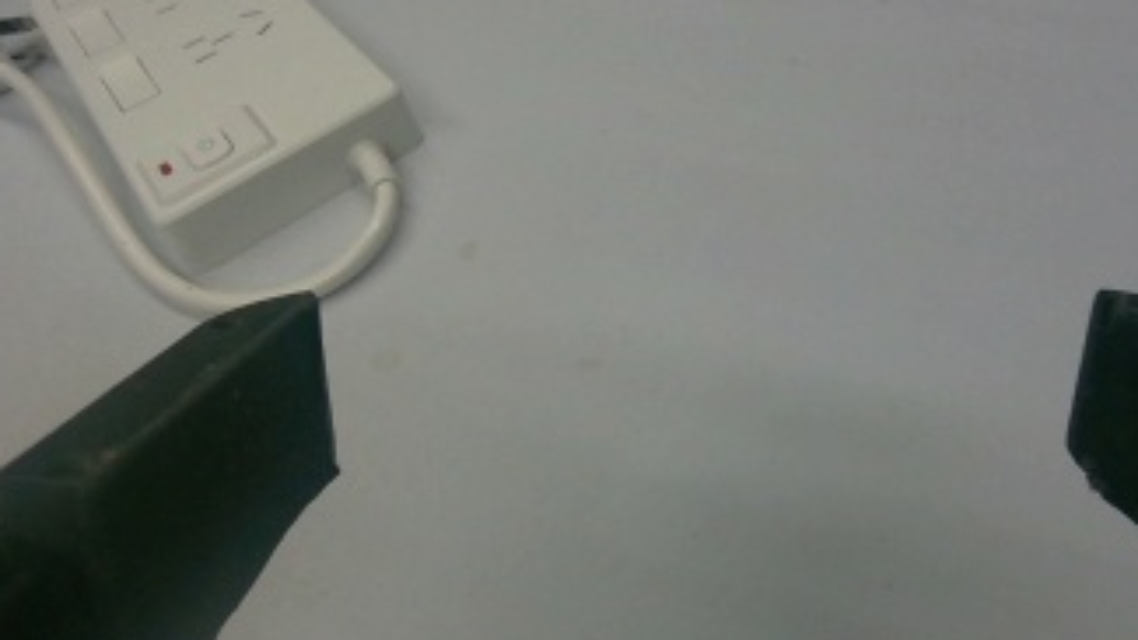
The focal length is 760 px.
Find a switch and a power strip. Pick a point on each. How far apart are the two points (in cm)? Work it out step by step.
Switch: at (124, 75), depth ≈ 27.3 cm
Power strip: at (232, 92), depth ≈ 26.0 cm
Gap in the image plane ≈ 4.7 cm
Depth gap = 27.3 - 26.0 = 1.3 cm
Distance = sqrt(gap in the image plane^2 + depth gap^2) = sqrt(4.7^2 + 1.3^2) = 4.9 cm
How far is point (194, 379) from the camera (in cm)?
6.8
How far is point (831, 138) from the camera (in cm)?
25.3
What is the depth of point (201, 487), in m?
0.07
